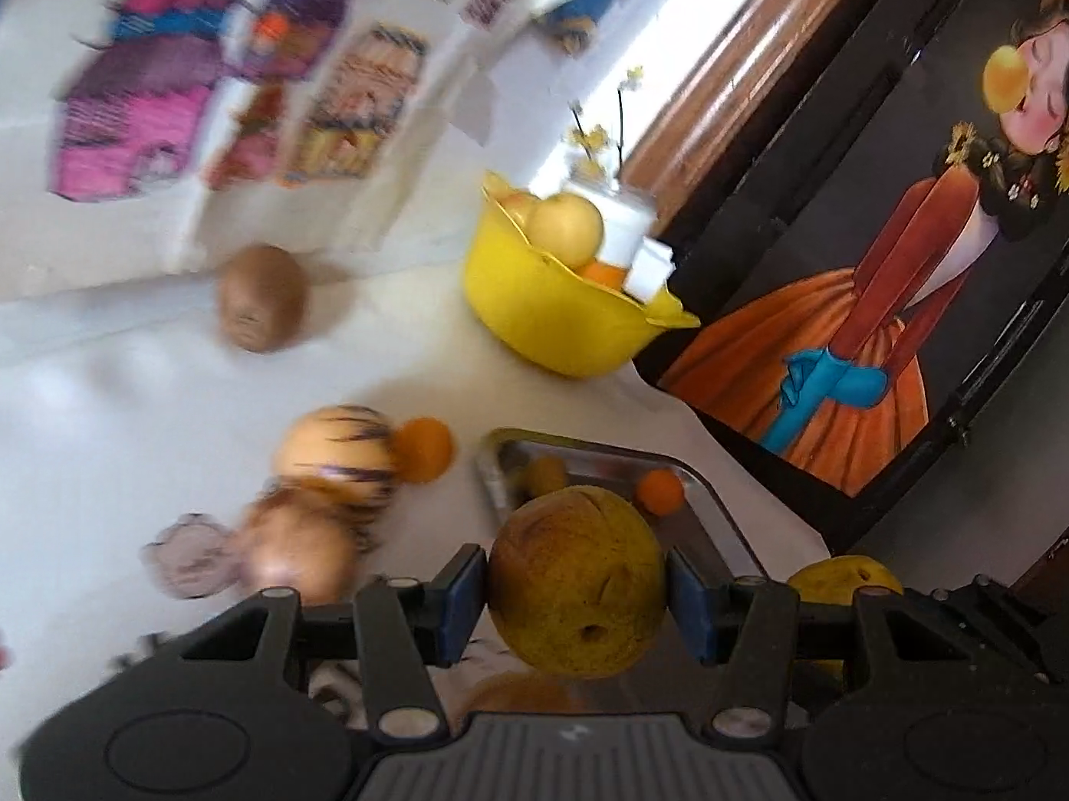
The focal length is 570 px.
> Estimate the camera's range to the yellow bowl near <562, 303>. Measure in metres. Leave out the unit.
0.404
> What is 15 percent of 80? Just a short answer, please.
12
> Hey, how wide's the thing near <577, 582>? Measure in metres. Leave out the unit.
0.049
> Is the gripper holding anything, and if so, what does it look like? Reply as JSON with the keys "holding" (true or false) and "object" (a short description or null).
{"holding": true, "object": "round yellow-brown fruit"}
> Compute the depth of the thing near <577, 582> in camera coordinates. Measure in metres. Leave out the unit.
0.135
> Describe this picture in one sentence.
A black gripper holds a round yellowish fruit above a pale surface with a metal tray, a yellow bowl and other round items, beside a picture of a woman in an orange skirt and blue gloves.
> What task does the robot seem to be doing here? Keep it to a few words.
Picking up and moving fruit
